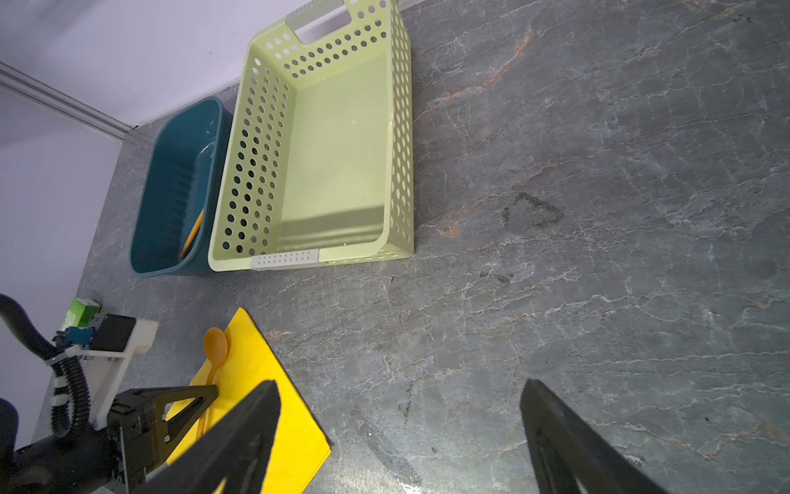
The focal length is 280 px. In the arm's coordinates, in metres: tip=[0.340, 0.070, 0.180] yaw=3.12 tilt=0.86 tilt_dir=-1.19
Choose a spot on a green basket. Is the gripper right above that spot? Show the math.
Green basket: at (317, 204)
Going straight down, the gripper lands at: (475, 356)
Offset right in the picture ~ -0.183 m
Offset up in the picture ~ 0.164 m
Picture right, in the arm's axes = (cos(yaw), sin(yaw)) = (cos(3.12), sin(3.12)) = (-1.000, 0.022)
Picture up, in the arm's axes = (-sin(yaw), cos(yaw)) = (-0.022, -1.000)
Move = offset right * picture right + offset up * picture up = -0.183 * (-1.000, 0.022) + 0.164 * (-0.022, -1.000) = (0.179, -0.168) m
New position = tip + move = (0.340, 0.070) + (0.179, -0.168) = (0.519, -0.098) m
Length of the move = sqrt(0.179**2 + (-0.168)**2) = 0.245 m
Lined up (within 0.02 m)? 0.245 >= 0.02, so no
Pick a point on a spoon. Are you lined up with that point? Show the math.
Spoon: at (215, 340)
Going straight down, the gripper lands at: (475, 356)
Offset right in the picture ~ -0.332 m
Offset up in the picture ~ 0.009 m
Picture right, in the arm's axes = (cos(yaw), sin(yaw)) = (cos(3.12), sin(3.12)) = (-1.000, 0.022)
Picture up, in the arm's axes = (-sin(yaw), cos(yaw)) = (-0.022, -1.000)
Move = offset right * picture right + offset up * picture up = -0.332 * (-1.000, 0.022) + 0.009 * (-0.022, -1.000) = (0.332, -0.016) m
New position = tip + move = (0.340, 0.070) + (0.332, -0.016) = (0.672, 0.054) m
Length of the move = sqrt(0.332**2 + (-0.016)**2) = 0.332 m
Lined up (within 0.02 m)? 0.332 >= 0.02, so no
